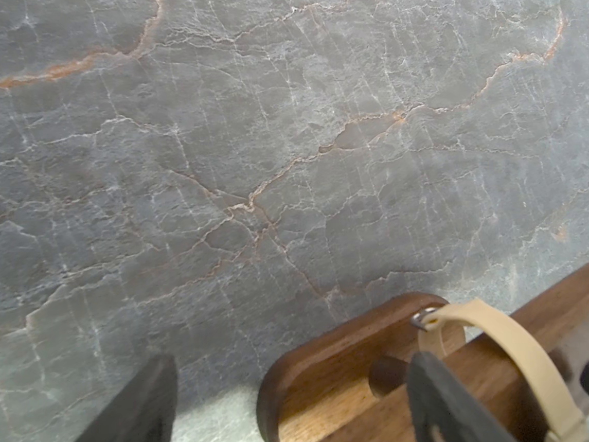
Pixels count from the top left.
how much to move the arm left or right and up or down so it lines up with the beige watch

Right: 9.6 cm, down: 4.0 cm

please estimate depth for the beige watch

Approximately 11.8 cm

